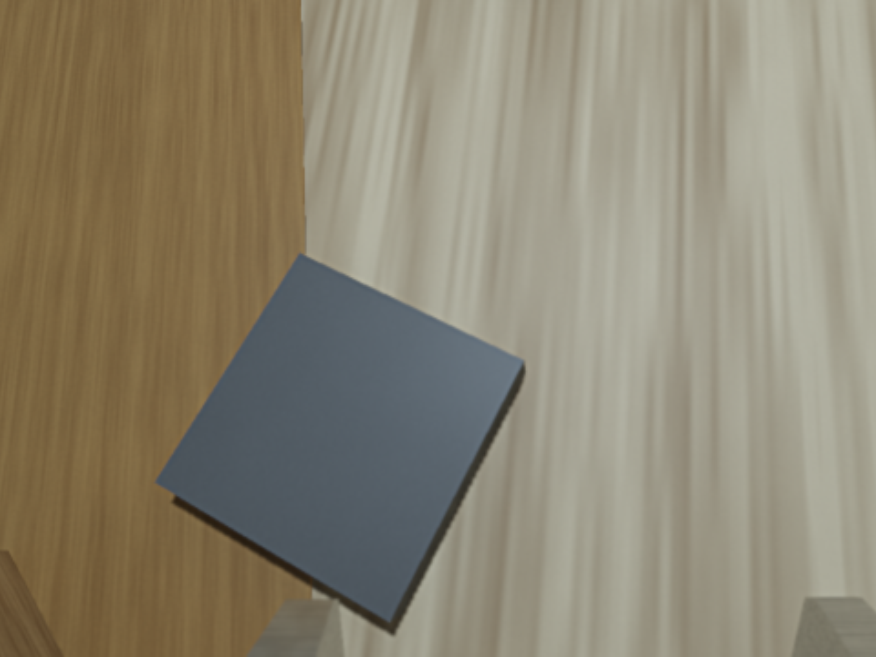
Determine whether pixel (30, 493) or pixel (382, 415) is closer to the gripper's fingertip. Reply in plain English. Closest is pixel (382, 415).
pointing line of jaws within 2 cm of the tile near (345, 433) nope
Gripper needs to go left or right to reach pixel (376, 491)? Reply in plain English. Left, as far as I can tell.
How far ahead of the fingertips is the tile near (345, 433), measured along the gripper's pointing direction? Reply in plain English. 4.7 cm forward.
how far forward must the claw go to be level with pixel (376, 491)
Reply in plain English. I'd say 4.0 cm.
